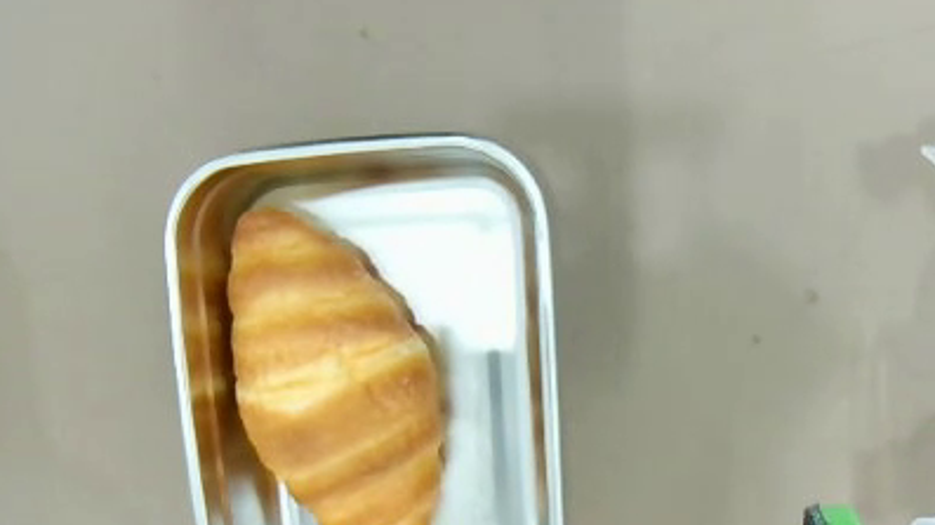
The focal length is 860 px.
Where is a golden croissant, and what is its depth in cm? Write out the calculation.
Location: (337, 382)
Edge pixels: (239, 406), (439, 388)
Span in the image = √((439 − 239)² + (406 − 388)²) = 201 px
Physical span ≈ 7.0 cm
Depth = focal length × physical span ÷ span in the image = 860 × 7.0 ÷ 201 = 30.0 cm
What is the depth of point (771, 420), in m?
0.318
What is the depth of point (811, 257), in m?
0.307
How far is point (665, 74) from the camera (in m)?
0.300
